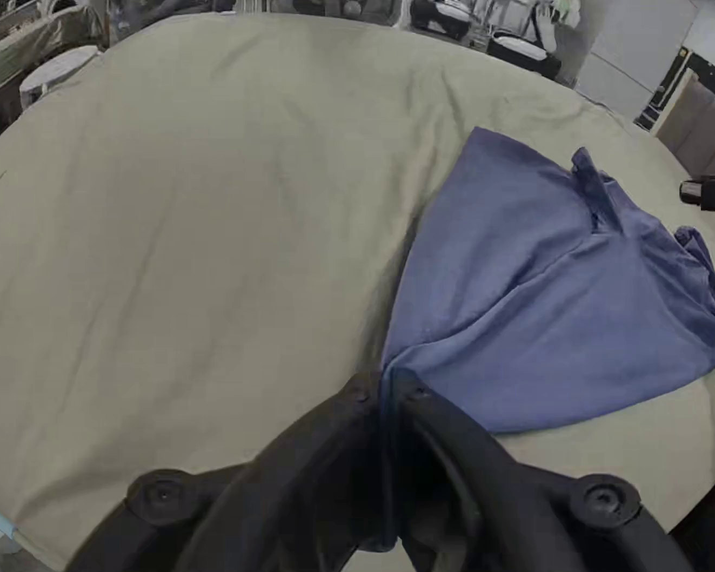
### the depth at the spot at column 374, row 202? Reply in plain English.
I'd say 0.280 m.

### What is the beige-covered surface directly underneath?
The blue cloth garment

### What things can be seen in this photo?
A blue piece of clothing, a table with a beige cover, dark gripper fingers and background clutter are in view.

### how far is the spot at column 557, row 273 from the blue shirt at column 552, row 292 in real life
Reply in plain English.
That's roughly 0.024 m.

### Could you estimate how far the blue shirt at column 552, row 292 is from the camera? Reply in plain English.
I'd say 0.222 m.

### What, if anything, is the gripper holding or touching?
The gripper is pinching part of the blue fabric between its fingers.

